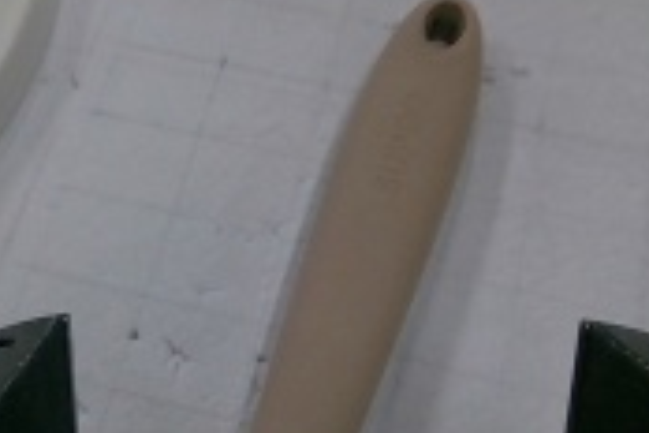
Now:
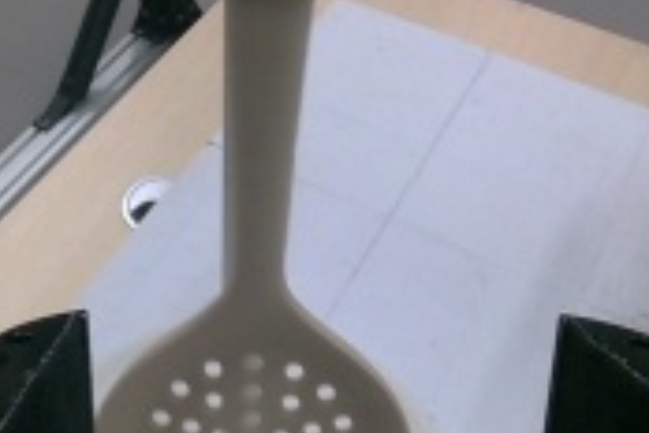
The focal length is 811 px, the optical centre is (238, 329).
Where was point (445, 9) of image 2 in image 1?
out of view
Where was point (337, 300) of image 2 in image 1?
out of view
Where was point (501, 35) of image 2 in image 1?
out of view
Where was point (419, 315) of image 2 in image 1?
out of view
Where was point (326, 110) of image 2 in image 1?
out of view
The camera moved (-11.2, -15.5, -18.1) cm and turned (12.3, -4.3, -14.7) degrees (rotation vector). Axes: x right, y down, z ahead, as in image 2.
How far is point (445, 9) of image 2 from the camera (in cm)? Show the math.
Match in image 1: out of view, so can't triangulate
Estimated depth: about 66.1 cm
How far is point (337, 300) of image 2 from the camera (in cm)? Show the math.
Match in image 1: out of view, so can't triangulate
Estimated depth: about 47.5 cm
